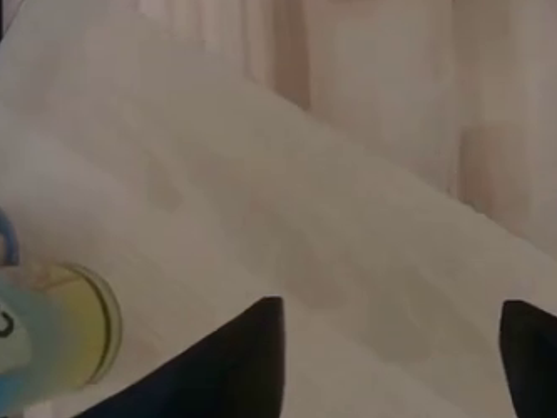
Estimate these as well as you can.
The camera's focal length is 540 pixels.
distance camera pixel x=539, y=293
Approx. 22.2 cm.

distance camera pixel x=198, y=368
Approx. 7.4 cm.

distance camera pixel x=56, y=201
Approx. 30.1 cm.

distance camera pixel x=61, y=243
Approx. 29.7 cm.

distance camera pixel x=455, y=169
Approx. 37.6 cm.

distance camera pixel x=547, y=276
Approx. 22.2 cm.

